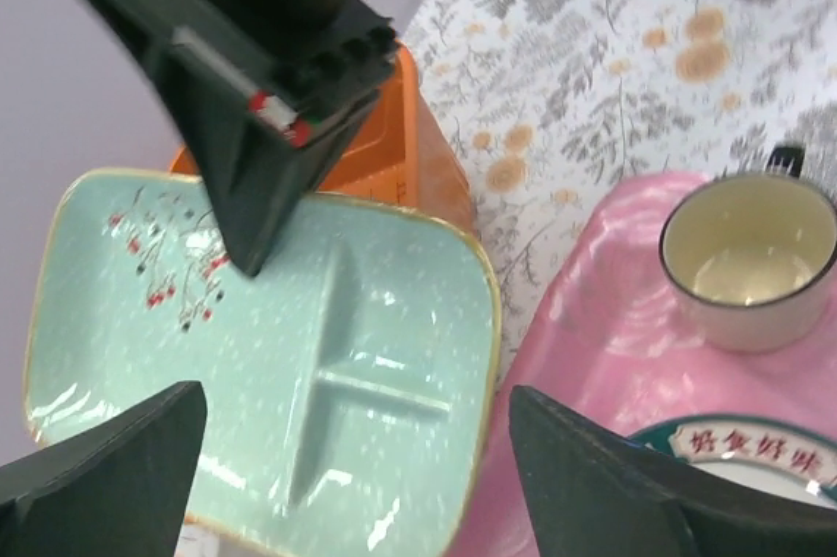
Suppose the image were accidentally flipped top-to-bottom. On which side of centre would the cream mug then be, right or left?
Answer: Right.
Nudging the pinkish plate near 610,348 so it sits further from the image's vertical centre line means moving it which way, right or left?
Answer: Right.
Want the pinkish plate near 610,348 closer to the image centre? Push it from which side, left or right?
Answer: Right.
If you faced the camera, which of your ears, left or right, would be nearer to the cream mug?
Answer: Left.
